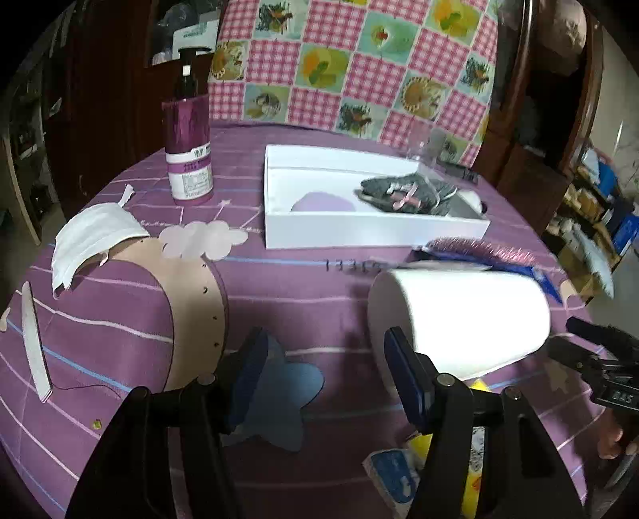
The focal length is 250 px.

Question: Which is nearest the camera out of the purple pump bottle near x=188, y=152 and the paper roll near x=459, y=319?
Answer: the paper roll

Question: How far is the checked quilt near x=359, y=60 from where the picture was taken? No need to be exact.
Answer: about 40 centimetres

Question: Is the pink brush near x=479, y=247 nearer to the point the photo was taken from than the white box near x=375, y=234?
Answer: yes

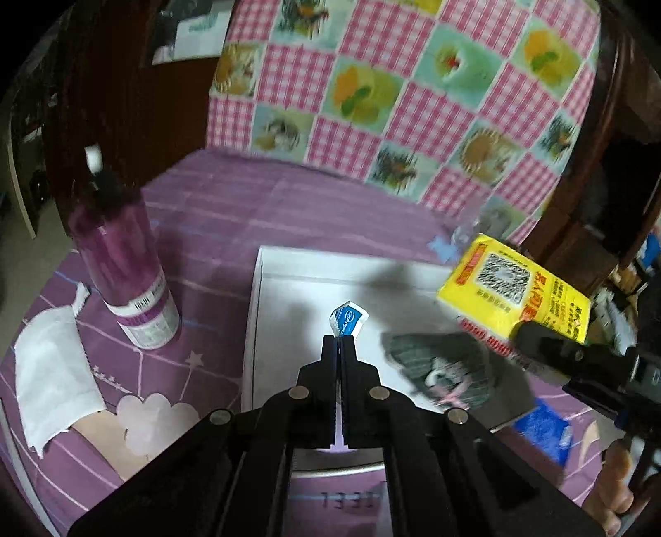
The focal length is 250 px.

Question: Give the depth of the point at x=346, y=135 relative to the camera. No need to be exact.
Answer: about 41 centimetres

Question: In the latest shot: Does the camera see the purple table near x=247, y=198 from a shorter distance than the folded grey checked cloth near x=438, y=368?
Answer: no

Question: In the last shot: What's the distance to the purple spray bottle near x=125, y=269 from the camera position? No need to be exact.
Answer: about 11 centimetres

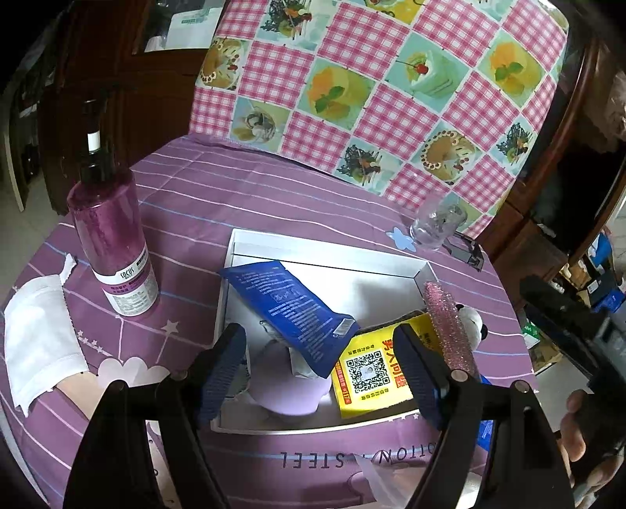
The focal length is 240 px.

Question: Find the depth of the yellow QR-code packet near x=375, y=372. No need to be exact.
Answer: about 18 centimetres

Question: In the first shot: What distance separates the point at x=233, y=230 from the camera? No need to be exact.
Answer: about 23 centimetres

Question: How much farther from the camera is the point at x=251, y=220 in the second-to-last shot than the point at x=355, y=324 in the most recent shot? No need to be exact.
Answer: 10 centimetres

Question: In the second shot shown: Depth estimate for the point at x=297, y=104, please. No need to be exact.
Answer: about 37 centimetres

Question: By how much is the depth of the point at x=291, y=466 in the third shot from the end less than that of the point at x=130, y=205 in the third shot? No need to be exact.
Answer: 2 centimetres

